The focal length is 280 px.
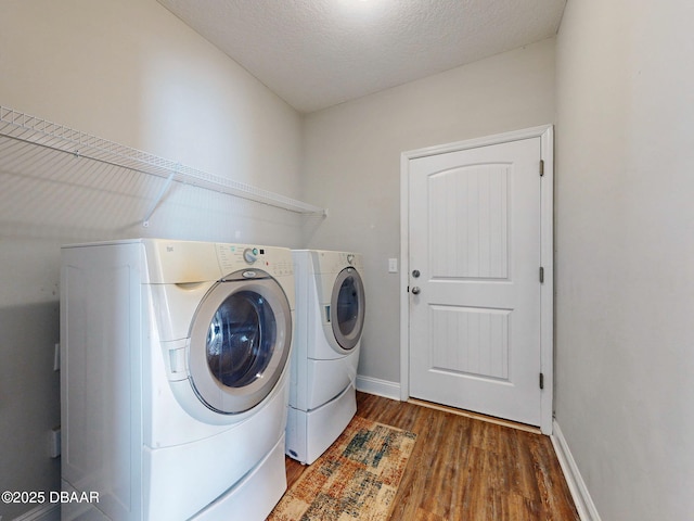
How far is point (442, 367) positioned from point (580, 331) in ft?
3.18

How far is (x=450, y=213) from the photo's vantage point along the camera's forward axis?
2.03 m

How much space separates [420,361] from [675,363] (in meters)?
1.60

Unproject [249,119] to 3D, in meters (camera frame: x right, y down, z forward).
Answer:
(-0.73, -1.06, 2.09)

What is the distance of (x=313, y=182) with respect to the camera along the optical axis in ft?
8.52

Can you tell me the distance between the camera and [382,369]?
2.27m

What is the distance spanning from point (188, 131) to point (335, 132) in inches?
49.4

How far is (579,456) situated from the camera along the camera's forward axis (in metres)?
1.25

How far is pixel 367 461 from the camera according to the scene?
150 centimetres

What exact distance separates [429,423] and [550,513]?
74 cm

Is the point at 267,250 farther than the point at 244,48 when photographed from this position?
No

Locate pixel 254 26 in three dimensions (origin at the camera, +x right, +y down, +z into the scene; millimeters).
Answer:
(-557, -1405, 1663)

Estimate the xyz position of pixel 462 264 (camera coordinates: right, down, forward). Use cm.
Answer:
(83, 3, 200)

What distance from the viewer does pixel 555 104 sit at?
1.74 metres

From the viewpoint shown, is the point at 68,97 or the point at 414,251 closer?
the point at 68,97

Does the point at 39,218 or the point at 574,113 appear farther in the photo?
the point at 574,113

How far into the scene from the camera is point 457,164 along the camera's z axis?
2004 mm

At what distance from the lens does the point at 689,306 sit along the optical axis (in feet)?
1.99

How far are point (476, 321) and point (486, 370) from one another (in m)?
0.34

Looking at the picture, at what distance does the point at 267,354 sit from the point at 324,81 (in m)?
2.08

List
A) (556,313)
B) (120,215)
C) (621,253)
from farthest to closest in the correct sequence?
(556,313)
(120,215)
(621,253)

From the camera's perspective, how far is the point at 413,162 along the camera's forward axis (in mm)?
2162

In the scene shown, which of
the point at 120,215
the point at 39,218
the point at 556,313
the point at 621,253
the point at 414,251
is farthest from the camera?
the point at 414,251
